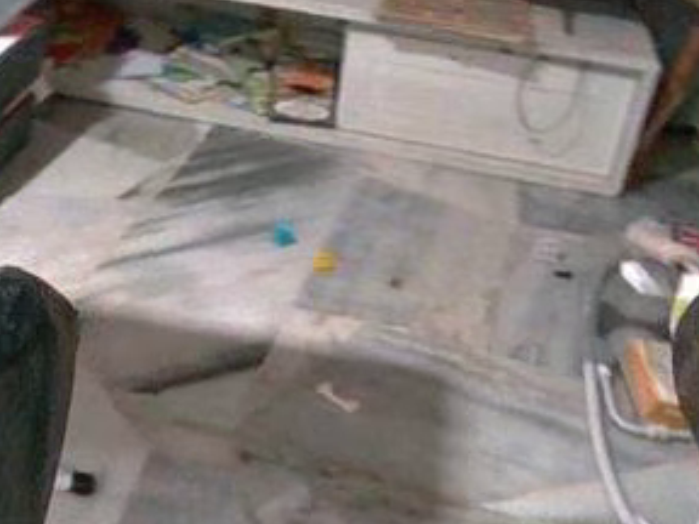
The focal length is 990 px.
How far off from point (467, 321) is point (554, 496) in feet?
1.148

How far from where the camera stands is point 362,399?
1.324 m

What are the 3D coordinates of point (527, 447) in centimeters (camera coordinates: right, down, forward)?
(23.3, 24.5, 129.2)

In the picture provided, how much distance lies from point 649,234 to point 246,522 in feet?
2.192

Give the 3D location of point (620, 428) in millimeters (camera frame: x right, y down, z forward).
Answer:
(368, 228, 1348)

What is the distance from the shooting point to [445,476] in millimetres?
1227

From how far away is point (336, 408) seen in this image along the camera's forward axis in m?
1.304

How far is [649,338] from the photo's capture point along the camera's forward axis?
1.453m

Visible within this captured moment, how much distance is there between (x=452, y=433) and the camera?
1295mm

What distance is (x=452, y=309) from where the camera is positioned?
5.006 ft

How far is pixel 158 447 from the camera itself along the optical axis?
1203mm

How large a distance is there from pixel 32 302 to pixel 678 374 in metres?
0.068

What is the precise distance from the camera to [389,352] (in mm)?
1415

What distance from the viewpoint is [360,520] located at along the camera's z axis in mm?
1149

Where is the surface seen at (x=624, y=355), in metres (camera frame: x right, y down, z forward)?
(0.400, 0.137, 1.444)

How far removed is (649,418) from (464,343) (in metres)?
0.278
